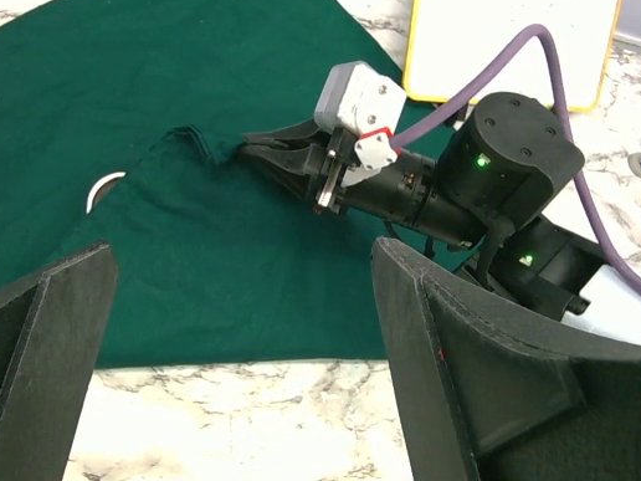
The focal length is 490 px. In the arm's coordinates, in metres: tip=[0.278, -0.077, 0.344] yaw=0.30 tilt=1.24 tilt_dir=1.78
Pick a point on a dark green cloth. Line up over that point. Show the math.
Dark green cloth: pixel (205, 42)
Going straight down, the gripper lands at: (170, 326)
Error right in the picture ~ 0.024 m
Error up in the picture ~ 0.315 m
Picture right, in the arm's axes = (cos(yaw), sin(yaw)) = (cos(0.30), sin(0.30)) = (0.955, 0.296)
Picture up, in the arm's axes = (-sin(yaw), cos(yaw)) = (-0.296, 0.955)
Move = error right * picture right + error up * picture up = 0.024 * (0.955, 0.296) + 0.315 * (-0.296, 0.955) = (-0.070, 0.308) m
Target = tip + move = (0.278, -0.077) + (-0.070, 0.308) = (0.208, 0.231) m
Distance to move = sqrt((-0.070)**2 + 0.308**2) = 0.316 m
Already lined up (within 0.02 m)? 0.316 >= 0.02, so no
